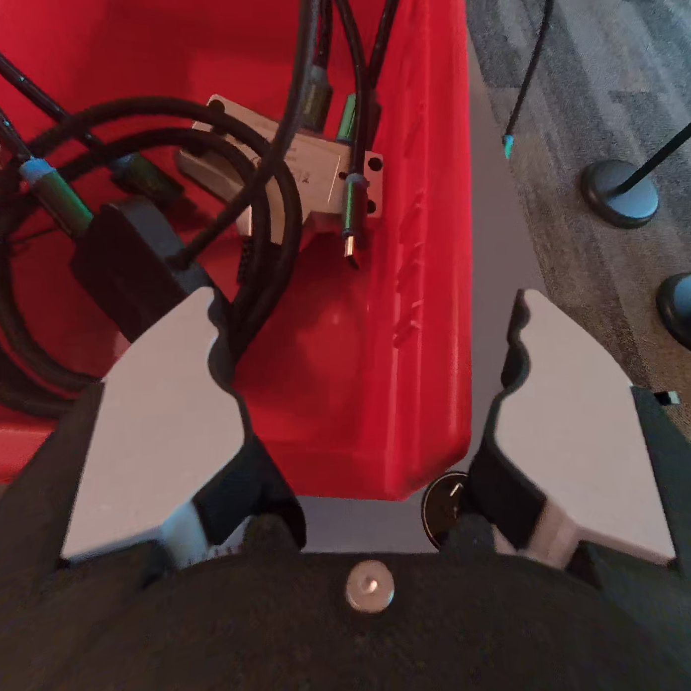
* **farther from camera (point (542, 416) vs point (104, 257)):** point (104, 257)
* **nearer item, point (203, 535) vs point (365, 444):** point (203, 535)
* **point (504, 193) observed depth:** 24.1 cm
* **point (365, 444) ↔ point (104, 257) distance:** 12.2 cm
